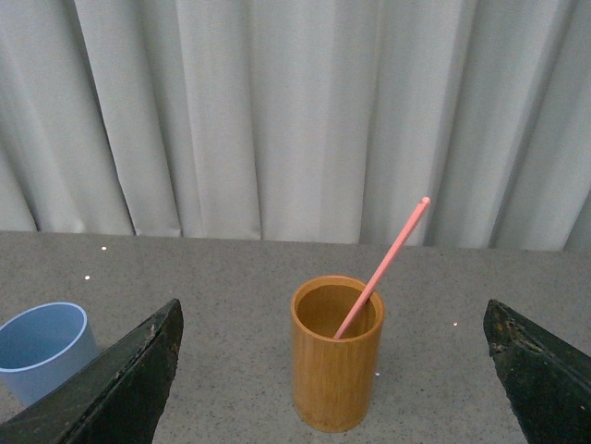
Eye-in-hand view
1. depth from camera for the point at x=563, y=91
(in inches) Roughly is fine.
about 20 inches
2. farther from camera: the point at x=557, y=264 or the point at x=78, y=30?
the point at x=557, y=264
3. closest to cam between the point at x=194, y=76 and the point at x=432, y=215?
the point at x=194, y=76
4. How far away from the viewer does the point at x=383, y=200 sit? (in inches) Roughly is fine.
about 24 inches
